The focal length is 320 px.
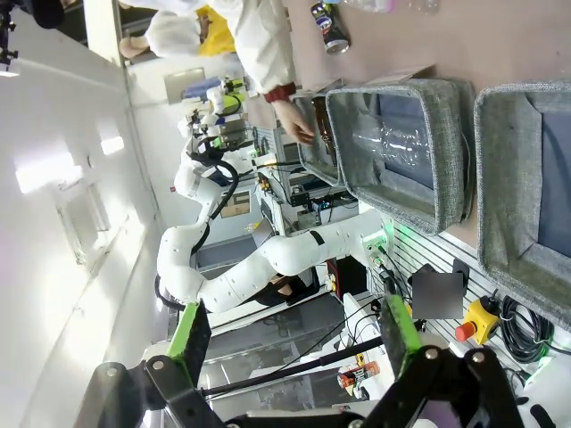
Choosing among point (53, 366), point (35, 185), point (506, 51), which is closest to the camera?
point (506, 51)

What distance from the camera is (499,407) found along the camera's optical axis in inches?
2.66

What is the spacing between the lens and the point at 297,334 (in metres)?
3.825

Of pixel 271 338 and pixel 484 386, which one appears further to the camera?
pixel 271 338

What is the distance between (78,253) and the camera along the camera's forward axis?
238.7 cm

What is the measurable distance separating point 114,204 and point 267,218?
1.995 metres

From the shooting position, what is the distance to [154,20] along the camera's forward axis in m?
1.868

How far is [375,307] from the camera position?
46.59 inches

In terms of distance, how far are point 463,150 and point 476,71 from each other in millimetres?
114

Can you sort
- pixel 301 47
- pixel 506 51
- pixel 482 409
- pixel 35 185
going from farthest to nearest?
1. pixel 35 185
2. pixel 301 47
3. pixel 506 51
4. pixel 482 409

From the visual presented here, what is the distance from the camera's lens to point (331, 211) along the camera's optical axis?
247.5 centimetres

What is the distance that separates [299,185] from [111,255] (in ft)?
6.999

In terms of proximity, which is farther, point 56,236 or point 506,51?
point 56,236

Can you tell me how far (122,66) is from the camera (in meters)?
4.701

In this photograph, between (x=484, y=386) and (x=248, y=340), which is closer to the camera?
(x=484, y=386)

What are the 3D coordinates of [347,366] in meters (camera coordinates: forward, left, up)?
(1.178, -0.244, -0.585)

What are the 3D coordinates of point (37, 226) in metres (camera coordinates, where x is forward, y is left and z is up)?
(1.904, 1.853, -0.048)

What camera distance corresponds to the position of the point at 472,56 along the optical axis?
34.8cm

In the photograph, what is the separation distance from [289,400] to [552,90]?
3.623 metres

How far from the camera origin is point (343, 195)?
2487 mm

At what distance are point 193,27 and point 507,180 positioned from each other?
2.297 meters

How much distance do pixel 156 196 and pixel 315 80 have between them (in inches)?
197.25

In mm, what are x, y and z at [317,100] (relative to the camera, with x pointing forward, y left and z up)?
(826, -84, 320)
